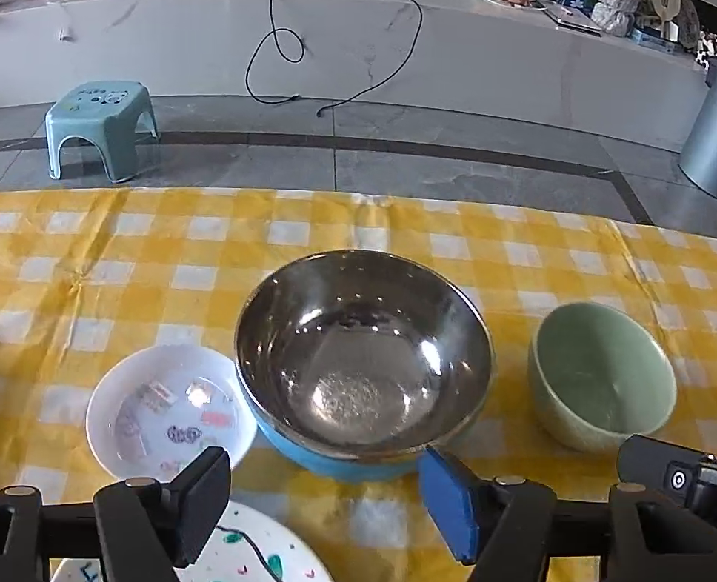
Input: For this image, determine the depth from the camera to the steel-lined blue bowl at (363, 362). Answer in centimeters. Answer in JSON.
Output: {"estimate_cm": 29.4}
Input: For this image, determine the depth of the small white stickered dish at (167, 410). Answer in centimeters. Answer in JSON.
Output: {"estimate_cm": 29.7}
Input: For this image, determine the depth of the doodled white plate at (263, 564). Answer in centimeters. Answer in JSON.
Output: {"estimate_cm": 24.0}
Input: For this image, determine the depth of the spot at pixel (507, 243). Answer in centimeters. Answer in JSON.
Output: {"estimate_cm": 44.2}
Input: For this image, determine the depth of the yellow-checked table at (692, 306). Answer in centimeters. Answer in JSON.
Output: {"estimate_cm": 42.2}
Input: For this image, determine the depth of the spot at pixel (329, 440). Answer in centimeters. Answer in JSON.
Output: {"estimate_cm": 25.9}
